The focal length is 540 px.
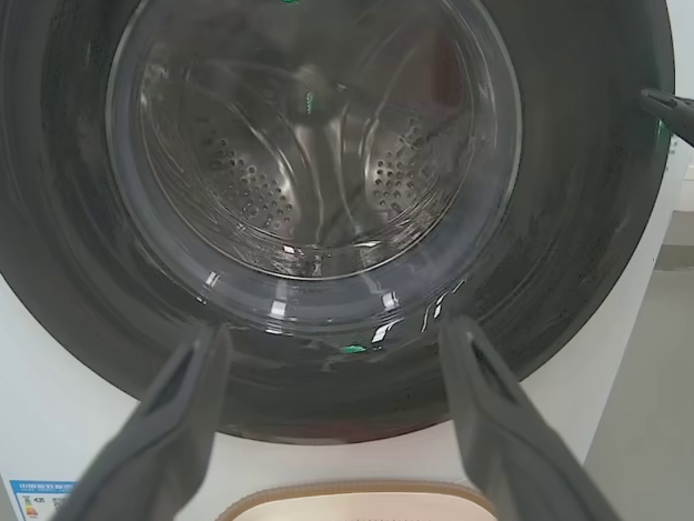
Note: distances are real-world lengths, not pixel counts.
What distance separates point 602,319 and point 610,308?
0.47 inches

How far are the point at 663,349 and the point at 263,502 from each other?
0.959m

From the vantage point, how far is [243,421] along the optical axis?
466 millimetres

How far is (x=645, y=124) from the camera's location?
38.0cm

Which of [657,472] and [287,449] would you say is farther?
[657,472]

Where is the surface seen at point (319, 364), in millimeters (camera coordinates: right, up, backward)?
(-23, -90, -461)

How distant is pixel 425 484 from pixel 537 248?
26.1cm

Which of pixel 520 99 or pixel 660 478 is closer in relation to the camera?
pixel 520 99

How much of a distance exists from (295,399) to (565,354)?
241mm

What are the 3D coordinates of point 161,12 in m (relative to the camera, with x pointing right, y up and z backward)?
(-0.127, 0.170, -0.374)

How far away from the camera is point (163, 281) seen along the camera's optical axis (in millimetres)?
435

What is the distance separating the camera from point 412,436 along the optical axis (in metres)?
0.504

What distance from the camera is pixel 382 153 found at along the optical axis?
1.439ft

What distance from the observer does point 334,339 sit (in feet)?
1.522

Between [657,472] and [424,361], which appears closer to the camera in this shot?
[424,361]

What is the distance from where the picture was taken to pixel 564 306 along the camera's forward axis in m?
0.442

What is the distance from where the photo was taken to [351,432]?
18.42 inches

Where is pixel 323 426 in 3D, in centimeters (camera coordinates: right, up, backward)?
(-2.0, -14.5, -46.7)

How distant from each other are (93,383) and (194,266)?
15.2 cm

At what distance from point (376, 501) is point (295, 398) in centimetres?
15.0

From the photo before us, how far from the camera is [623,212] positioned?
40.9 cm
